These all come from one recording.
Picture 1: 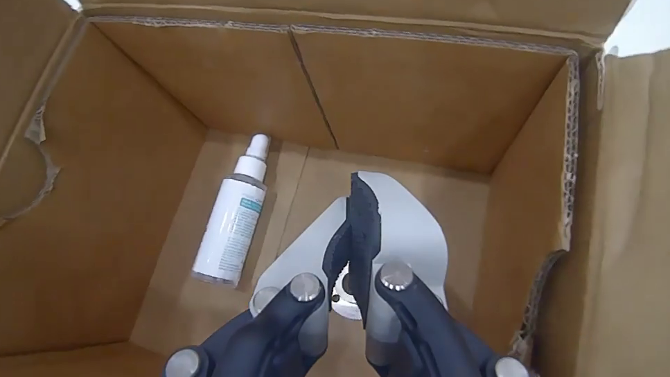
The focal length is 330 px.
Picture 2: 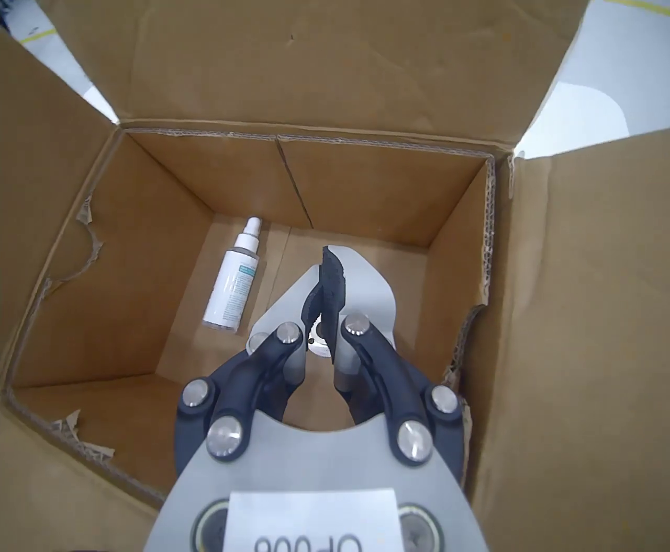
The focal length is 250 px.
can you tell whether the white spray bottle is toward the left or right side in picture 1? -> left
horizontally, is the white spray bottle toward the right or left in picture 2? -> left
